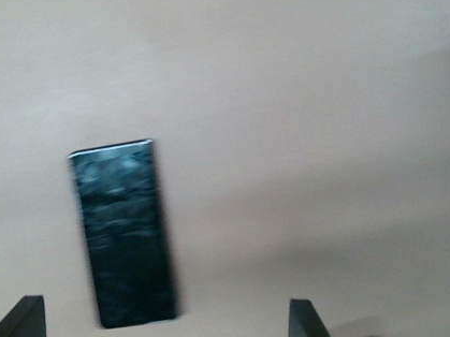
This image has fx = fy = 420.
the slim phone tip-to-tip length - 16 cm.
width (the slim phone) - 7 cm.
